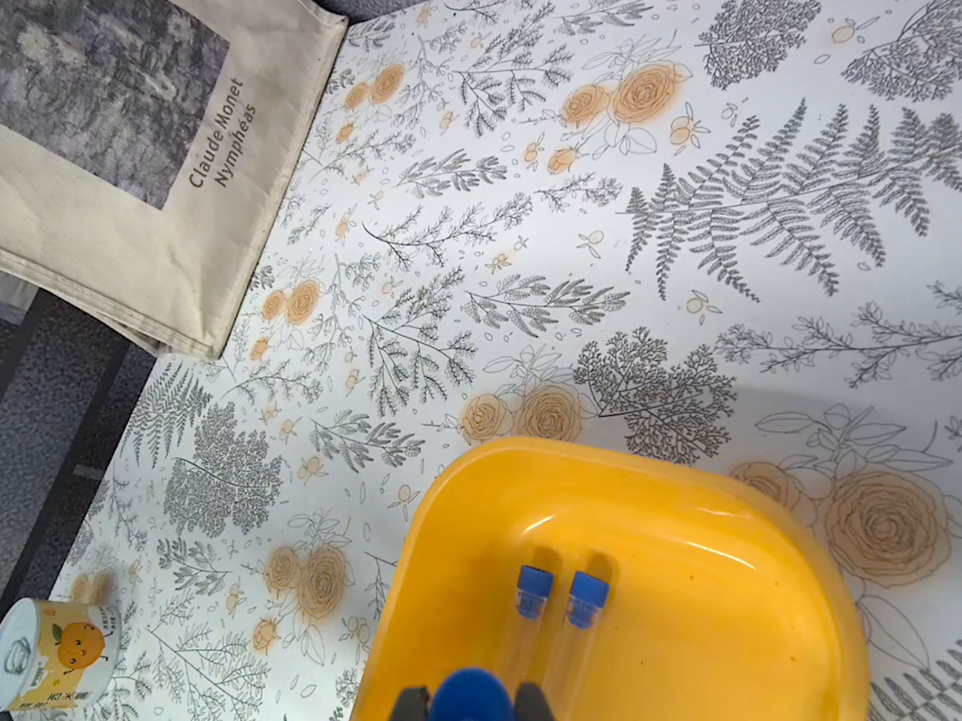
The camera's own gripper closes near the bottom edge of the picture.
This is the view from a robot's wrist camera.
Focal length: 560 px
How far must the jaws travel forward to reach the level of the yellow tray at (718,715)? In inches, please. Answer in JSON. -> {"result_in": 3.0}
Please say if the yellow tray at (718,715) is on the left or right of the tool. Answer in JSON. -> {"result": "right"}
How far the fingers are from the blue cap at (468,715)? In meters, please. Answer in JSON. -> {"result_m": 0.009}
